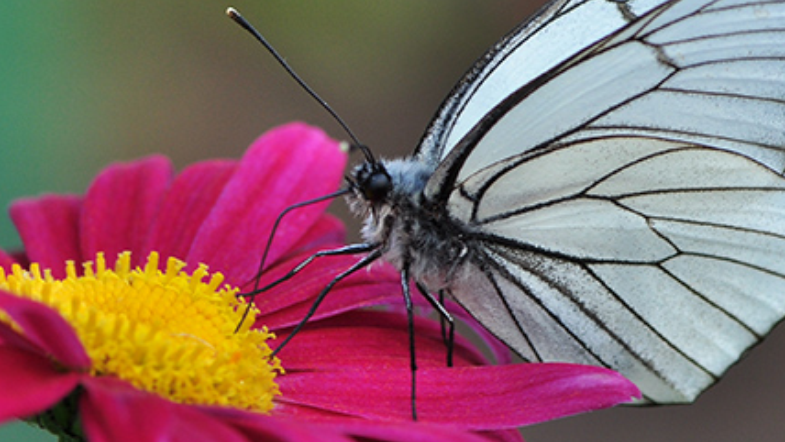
Depth reading at the flower disc florets at 158,329? No need to be exact. 14 centimeters.
Find the real distance, not the image one, between the pink petal at 446,393 and the butterfly at 633,151. No need to be exact. 4 centimeters.
What's the camera's distance to the butterfly at 633,151? No need to be exact. 17 centimeters.
